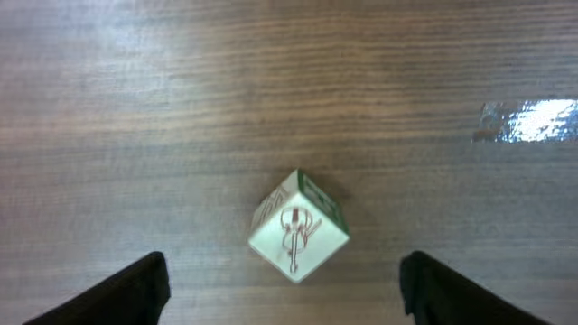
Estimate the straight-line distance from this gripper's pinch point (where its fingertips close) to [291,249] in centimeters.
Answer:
2.2

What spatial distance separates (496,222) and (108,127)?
7.56 inches

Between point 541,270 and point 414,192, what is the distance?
8.2cm

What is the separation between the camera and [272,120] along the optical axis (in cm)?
13.3

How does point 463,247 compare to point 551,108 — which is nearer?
point 551,108

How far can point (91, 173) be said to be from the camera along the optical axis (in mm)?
143

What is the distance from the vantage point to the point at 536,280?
0.152 m

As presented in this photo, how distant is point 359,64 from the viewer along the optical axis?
0.124 m

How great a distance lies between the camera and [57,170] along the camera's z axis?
14.3cm

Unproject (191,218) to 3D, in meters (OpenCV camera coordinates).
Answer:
(-0.050, 0.028, 0.148)

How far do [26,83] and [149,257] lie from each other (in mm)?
111

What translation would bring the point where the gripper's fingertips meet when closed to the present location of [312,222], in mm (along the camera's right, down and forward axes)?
(9, -11, 18)

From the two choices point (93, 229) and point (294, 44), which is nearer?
point (294, 44)

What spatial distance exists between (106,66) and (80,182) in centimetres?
6.0

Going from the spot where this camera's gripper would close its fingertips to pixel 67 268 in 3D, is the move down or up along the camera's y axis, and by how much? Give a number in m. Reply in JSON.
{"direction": "down", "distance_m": 0.024}

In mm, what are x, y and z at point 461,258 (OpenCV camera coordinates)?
(88, 49, 150)

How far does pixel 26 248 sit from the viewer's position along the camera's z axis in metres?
0.157

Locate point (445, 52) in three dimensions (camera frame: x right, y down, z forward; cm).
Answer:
(6.5, -4.6, 12.2)

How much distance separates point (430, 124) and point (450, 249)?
67 mm

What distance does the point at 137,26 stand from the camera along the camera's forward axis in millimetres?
124

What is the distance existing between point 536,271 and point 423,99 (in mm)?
111

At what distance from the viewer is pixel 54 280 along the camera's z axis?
0.162 m

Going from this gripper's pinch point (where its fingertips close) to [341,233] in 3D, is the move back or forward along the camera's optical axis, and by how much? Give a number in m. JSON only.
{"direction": "forward", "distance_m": 0.020}

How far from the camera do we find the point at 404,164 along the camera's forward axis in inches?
5.36
